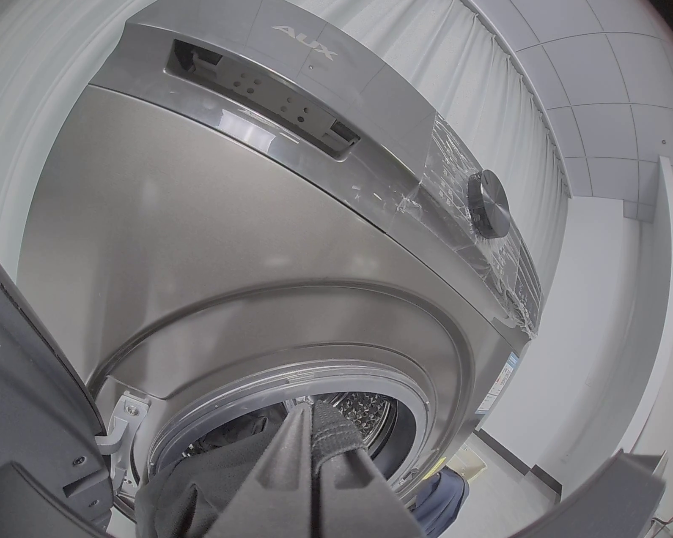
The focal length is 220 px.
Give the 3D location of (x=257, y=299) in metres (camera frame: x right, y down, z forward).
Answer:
(-0.048, 0.018, 0.127)

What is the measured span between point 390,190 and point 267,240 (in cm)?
8.2

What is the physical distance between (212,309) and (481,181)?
0.22m

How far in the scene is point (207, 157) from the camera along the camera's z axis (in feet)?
0.31

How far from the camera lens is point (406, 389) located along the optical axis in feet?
0.62

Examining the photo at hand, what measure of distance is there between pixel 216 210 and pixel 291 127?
61mm

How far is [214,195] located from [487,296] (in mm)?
250

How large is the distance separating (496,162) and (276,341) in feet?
4.67

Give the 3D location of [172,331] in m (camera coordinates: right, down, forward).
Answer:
(-0.099, 0.037, 0.107)

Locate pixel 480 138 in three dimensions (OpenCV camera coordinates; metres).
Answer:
(0.739, -0.668, 0.936)

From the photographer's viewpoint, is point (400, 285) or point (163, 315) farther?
point (400, 285)

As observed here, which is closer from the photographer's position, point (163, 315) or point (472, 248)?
point (163, 315)

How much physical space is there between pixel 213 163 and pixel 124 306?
92mm

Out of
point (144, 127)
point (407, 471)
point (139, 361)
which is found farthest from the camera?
point (407, 471)

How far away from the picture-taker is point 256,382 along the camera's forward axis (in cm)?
13.0

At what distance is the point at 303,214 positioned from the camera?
0.12m

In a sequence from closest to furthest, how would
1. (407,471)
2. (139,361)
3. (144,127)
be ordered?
1. (144,127)
2. (139,361)
3. (407,471)

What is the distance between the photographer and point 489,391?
0.908 ft

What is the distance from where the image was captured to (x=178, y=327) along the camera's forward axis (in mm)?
109

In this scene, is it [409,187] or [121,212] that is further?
[409,187]

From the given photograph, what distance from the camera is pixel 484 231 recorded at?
6.61 inches

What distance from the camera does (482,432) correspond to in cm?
169.2

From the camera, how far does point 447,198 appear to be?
0.15 meters
